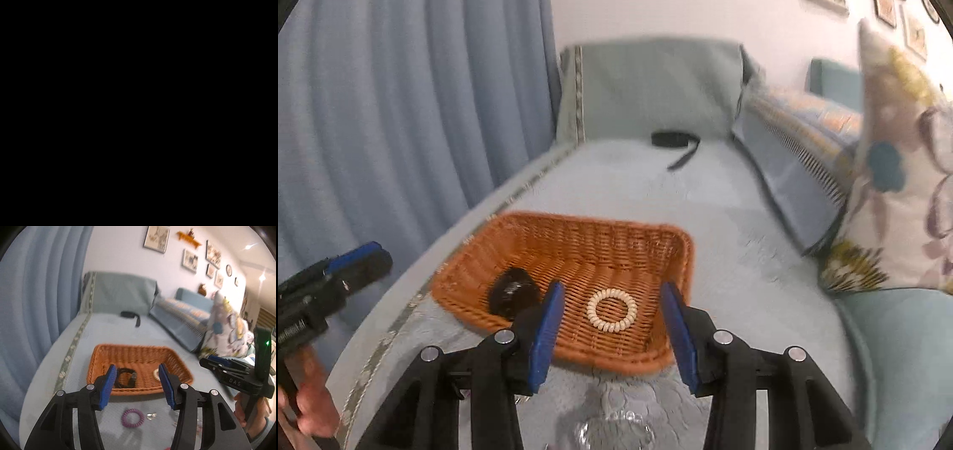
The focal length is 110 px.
(1) distance from camera to the pale blue quilted sofa seat at (110, 332)? Tell me briefly.
Solution: The pale blue quilted sofa seat at (110, 332) sits about 60.2 centimetres away.
(2) distance from camera to the spot at pixel (172, 397)? Tell me briefly.
Solution: The spot at pixel (172, 397) sits about 7.4 centimetres away.
(3) distance from camera to the spot at pixel (209, 296)? Tell me briefly.
Solution: The spot at pixel (209, 296) sits about 150.8 centimetres away.
(4) distance from camera to the spot at pixel (120, 370)? Tell me briefly.
Solution: The spot at pixel (120, 370) sits about 28.5 centimetres away.
(5) distance from camera to the spot at pixel (178, 359)? Tell me briefly.
Solution: The spot at pixel (178, 359) sits about 34.9 centimetres away.
(6) distance from camera to the spot at pixel (140, 307)? Tell me briefly.
Solution: The spot at pixel (140, 307) sits about 109.5 centimetres away.
(7) Find the distance between the spot at pixel (191, 332) and the pale blue quilted sofa seat at (110, 332). Tell me briefly.
Solution: They're about 49.0 centimetres apart.
(8) Estimate the camera's range to the spot at pixel (191, 332). Tell me briefly.
Solution: It's roughly 59.8 centimetres from the lens.
